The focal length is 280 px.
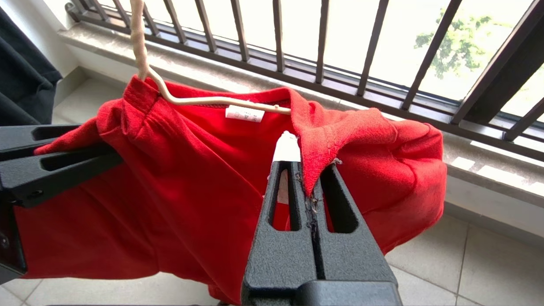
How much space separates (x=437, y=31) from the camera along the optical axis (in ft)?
1.927

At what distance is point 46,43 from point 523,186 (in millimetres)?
1779

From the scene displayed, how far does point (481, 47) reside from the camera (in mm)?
628

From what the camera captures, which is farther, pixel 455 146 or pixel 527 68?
pixel 455 146

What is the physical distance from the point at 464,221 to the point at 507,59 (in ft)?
1.890

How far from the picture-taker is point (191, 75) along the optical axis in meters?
1.009

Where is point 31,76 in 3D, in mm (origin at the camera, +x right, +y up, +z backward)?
(-494, 158, -593)

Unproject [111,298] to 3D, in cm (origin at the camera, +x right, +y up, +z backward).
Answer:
(-51.1, -46.3, -91.0)

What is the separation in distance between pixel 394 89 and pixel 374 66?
0.090 meters

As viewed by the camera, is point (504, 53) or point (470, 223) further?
point (470, 223)

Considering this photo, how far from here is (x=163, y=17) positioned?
3.420ft

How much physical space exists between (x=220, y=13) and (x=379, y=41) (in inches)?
19.18

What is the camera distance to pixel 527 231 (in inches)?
32.45

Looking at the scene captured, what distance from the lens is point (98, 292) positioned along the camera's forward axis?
92.1 cm

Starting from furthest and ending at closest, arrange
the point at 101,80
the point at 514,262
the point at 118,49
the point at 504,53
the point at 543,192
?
the point at 101,80 > the point at 118,49 > the point at 514,262 > the point at 543,192 > the point at 504,53

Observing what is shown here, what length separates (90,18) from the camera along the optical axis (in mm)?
1159

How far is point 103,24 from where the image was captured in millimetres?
1154
